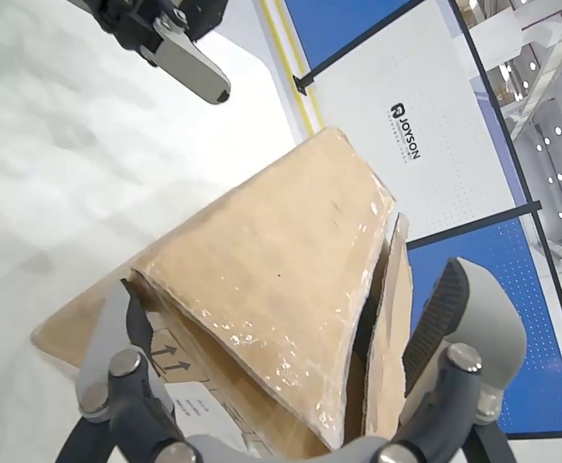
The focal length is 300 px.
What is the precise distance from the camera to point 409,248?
2182 mm

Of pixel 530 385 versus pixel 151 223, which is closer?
pixel 151 223

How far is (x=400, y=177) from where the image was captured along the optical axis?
2.16 metres

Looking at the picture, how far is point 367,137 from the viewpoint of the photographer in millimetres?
2245

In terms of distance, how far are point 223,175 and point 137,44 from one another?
0.827 ft

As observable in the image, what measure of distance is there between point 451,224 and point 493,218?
26.0 cm

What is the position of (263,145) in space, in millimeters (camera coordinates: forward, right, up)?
(549, -33, 146)

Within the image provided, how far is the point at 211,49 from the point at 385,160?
189.7cm

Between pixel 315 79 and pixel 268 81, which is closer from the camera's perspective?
pixel 268 81

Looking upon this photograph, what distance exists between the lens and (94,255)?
0.888ft

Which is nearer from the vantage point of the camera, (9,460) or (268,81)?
(9,460)

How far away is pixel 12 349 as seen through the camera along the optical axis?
207 mm

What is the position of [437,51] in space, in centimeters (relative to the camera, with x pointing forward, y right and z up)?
(190.7, 99.9, 115.8)

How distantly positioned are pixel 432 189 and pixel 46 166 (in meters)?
2.18

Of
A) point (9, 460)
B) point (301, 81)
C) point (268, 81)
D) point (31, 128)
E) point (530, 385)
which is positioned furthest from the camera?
point (301, 81)

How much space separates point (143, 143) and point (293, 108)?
6.608 feet

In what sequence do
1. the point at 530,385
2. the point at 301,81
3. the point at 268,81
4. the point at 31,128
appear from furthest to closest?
the point at 301,81
the point at 530,385
the point at 268,81
the point at 31,128

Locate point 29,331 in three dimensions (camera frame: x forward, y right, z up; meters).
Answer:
(0.218, -0.179, -0.072)

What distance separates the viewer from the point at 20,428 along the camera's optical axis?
0.19 metres

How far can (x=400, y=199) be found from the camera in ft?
7.16

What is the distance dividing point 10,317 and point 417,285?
7.617ft

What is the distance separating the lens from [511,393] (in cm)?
184.7

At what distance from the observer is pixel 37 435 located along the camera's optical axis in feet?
0.65
